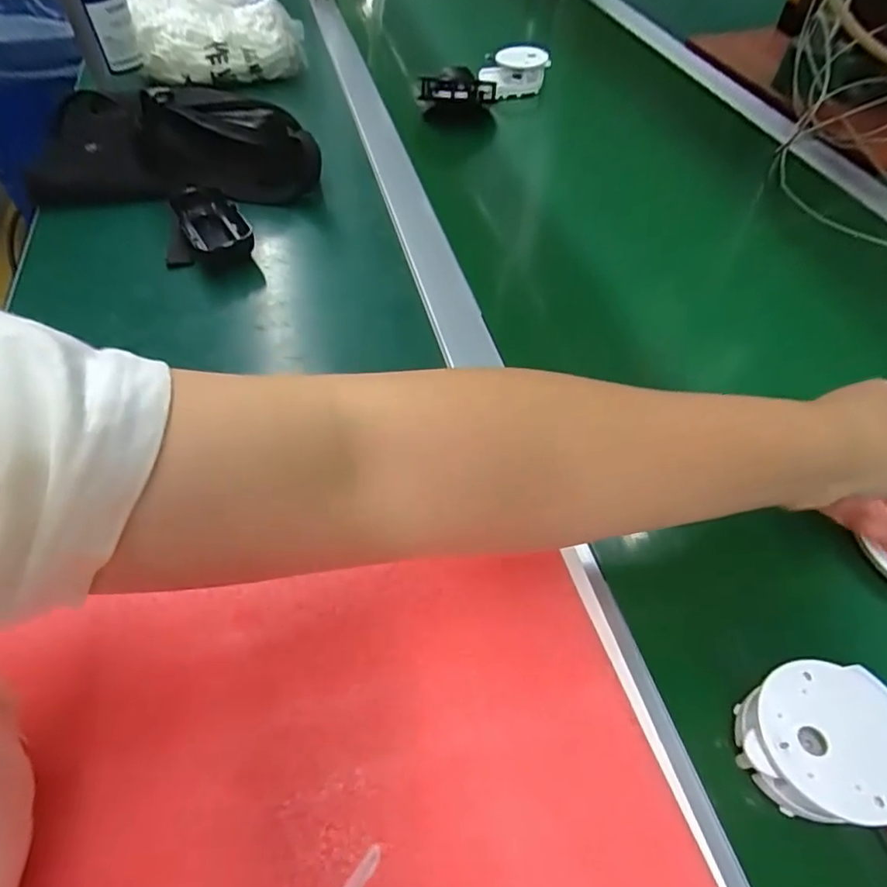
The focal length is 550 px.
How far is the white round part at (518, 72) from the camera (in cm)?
72.7
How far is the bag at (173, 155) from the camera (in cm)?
59.4
